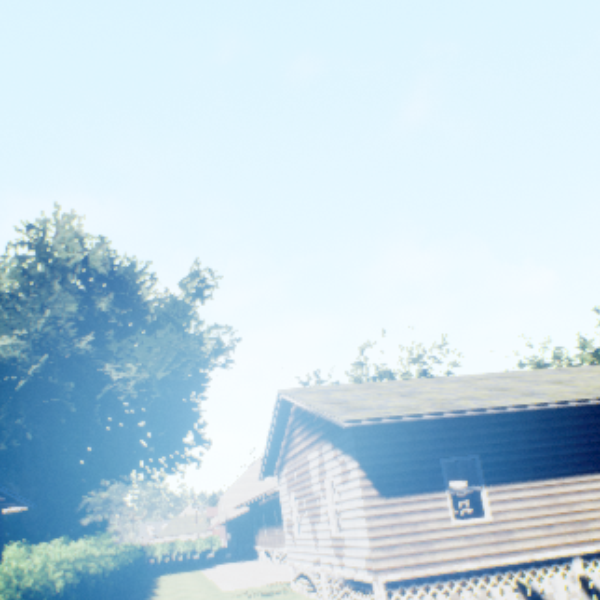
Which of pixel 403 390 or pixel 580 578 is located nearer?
pixel 580 578

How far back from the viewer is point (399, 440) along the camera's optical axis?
14.2 meters

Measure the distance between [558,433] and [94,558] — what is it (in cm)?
1388

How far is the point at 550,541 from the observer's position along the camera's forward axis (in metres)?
14.0

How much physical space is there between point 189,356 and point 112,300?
9950mm

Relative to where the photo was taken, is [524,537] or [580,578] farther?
[524,537]

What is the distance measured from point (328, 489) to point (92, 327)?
113 ft

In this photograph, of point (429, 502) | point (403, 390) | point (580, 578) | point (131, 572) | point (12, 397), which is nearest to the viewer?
point (580, 578)

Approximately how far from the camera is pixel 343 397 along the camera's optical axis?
54.4 ft

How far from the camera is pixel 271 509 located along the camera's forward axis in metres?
39.3

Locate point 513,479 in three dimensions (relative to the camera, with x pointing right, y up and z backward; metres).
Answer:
(5.21, -4.54, -14.45)

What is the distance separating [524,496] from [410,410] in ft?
12.4

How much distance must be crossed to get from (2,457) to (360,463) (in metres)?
34.7

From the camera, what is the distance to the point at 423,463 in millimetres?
14133

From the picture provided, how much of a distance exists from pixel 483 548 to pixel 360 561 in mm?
2899

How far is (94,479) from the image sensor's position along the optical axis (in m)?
45.2

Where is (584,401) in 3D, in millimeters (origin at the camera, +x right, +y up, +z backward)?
(6684, -2548, -14274)

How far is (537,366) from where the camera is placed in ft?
230

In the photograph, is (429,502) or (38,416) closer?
(429,502)

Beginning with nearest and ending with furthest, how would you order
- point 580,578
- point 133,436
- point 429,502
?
point 580,578, point 429,502, point 133,436

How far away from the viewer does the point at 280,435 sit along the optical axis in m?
21.5

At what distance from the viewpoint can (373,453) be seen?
1396 cm

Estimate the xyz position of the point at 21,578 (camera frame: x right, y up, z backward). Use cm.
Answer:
(-423, -426, -830)
